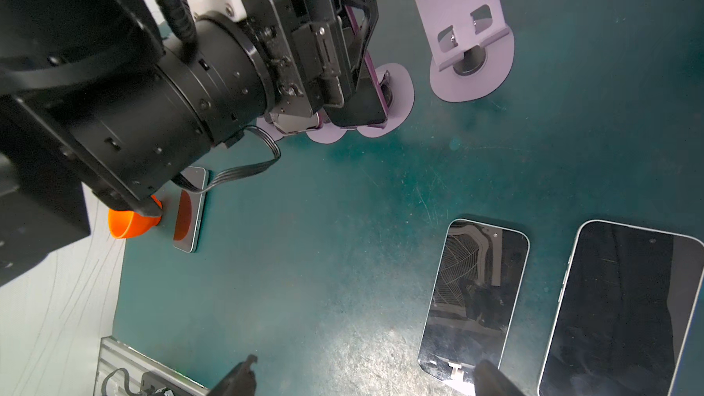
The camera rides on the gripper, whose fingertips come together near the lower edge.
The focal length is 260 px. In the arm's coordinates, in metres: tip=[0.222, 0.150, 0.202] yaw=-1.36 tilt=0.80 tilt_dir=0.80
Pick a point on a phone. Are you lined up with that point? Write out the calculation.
Phone: pixel (636, 269)
Where the gripper would land if it went straight down: (456, 313)
Error right in the image: about 0.131 m
Error up in the image: about 0.037 m
Image right, in the arm's axes = (cos(yaw), sin(yaw)) = (cos(-1.36), sin(-1.36)) = (0.209, -0.978)
Image up, in the arm's axes = (-sin(yaw), cos(yaw)) = (0.978, 0.209)
Move = error right * image right + error up * image up = 0.131 * (0.209, -0.978) + 0.037 * (0.978, 0.209) = (0.064, -0.120) m
Target = tip + move = (0.222, 0.150) + (0.064, -0.120) = (0.286, 0.030) m
Length of the move = sqrt(0.064^2 + (-0.120)^2) = 0.136 m
Lined up (within 0.02 m)? 0.136 >= 0.02, so no
